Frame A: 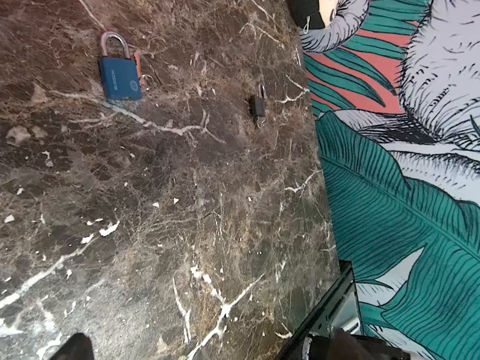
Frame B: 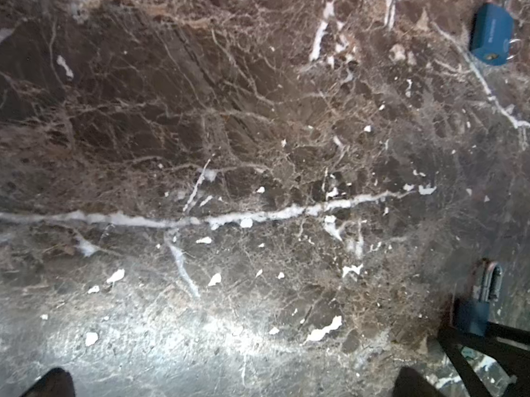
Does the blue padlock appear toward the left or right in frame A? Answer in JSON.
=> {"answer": "left"}
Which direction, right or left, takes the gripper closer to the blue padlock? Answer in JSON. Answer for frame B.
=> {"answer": "right"}
